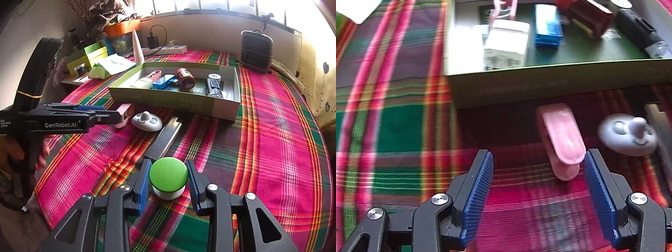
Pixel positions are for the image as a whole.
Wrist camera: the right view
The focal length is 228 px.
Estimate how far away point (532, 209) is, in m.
0.123
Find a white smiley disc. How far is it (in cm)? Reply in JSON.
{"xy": [628, 136], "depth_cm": 13.7}
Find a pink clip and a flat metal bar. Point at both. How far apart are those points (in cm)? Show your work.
Pink clip: pixel (561, 140), depth: about 13.4 cm
Flat metal bar: pixel (667, 151), depth: about 14.6 cm
Gap in the image plane: about 8.3 cm
Depth gap = 14.6 - 13.4 = 1.2 cm
Distance = sqrt(gap in the image plane^2 + depth gap^2) = sqrt(8.3^2 + 1.2^2) = 8.4 cm
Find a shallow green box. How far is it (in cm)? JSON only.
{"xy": [568, 75], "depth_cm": 15.3}
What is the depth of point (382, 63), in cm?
17.1
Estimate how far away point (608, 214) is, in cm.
7.4
